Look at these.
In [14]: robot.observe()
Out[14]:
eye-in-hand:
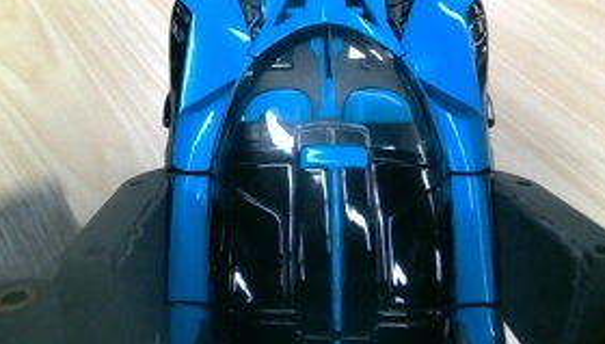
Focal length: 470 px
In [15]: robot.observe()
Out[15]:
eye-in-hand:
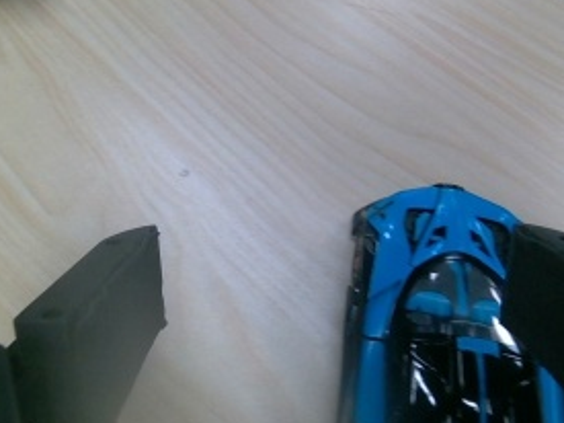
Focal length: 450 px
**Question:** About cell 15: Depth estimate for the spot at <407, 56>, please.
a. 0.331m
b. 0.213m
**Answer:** b

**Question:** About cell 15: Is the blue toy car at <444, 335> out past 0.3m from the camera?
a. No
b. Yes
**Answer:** a

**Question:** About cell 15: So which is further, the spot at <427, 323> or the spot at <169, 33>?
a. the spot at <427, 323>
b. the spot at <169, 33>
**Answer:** b

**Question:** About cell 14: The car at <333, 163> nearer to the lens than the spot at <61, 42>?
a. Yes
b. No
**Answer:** a

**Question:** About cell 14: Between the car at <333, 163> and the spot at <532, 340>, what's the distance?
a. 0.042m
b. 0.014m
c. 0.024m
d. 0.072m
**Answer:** a

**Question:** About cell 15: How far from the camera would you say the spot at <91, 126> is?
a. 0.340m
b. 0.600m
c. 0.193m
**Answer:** c

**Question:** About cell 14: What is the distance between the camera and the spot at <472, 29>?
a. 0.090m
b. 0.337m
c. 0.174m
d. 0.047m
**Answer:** a

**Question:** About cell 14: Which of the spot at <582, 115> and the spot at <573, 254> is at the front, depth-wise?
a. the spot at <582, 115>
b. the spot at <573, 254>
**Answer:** b

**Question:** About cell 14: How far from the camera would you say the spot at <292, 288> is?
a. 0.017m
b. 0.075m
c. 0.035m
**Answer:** b

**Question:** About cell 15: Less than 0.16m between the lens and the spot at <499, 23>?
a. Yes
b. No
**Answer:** b

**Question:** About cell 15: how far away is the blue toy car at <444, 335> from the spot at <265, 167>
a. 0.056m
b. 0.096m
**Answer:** b

